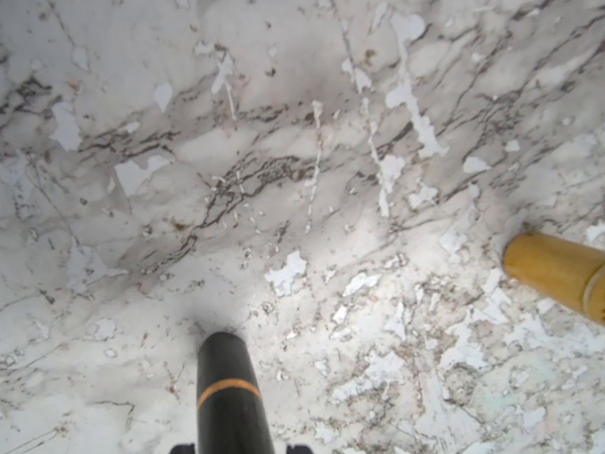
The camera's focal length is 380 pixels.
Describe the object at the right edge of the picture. It is a mustard-yellow cylinder with a rounded end and a pale band.
What's the camera's distance to the point at column 232, row 417? 10.2 cm.
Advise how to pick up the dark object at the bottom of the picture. Grip gently across its sides
Which is at a greater distance from the camera, pixel column 550, row 438 or pixel column 12, row 326? Pixel column 550, row 438 is the more distant one.
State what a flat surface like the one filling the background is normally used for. Setting things down on
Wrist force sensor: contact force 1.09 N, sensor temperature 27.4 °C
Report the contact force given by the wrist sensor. 1.09 N
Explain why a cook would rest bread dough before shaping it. Resting relaxes the gluten, so the dough stretches without springing back.
